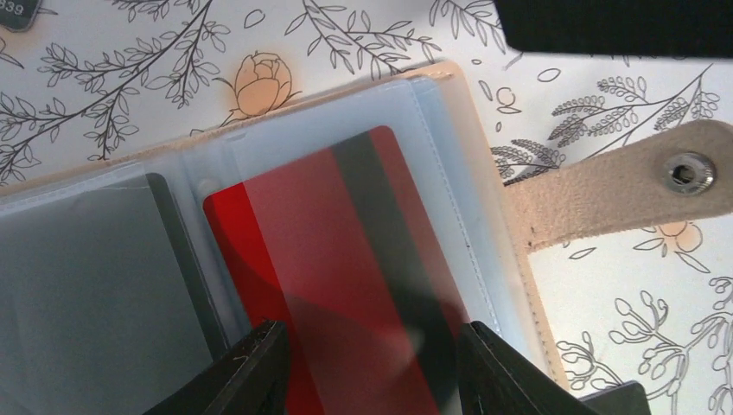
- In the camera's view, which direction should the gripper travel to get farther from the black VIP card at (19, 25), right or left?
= right
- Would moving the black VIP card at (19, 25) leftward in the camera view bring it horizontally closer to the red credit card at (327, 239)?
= no
